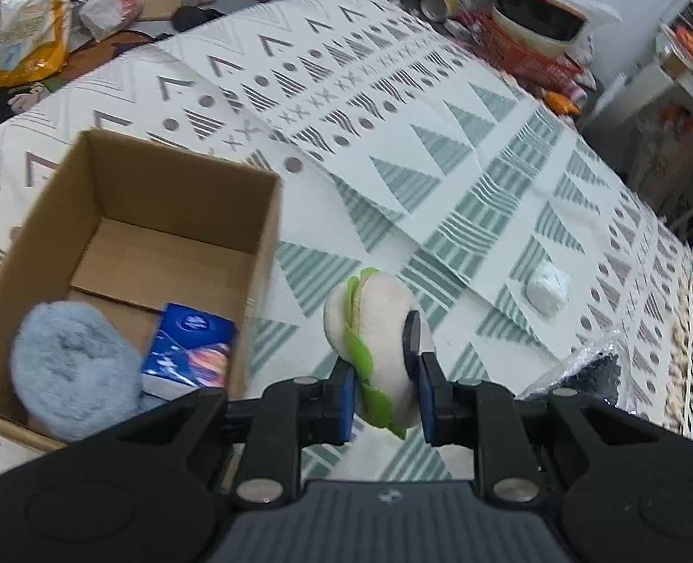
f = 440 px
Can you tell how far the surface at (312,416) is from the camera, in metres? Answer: Around 0.099 metres.
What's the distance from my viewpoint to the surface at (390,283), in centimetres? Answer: 14.4 centimetres from the camera.
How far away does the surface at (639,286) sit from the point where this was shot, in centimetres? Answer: I'd estimate 46.4 centimetres.
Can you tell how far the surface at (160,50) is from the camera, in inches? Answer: The depth is 16.7 inches.
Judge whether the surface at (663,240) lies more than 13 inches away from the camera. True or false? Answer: true
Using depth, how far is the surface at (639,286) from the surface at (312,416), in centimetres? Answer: Around 52.4 centimetres, point to point.
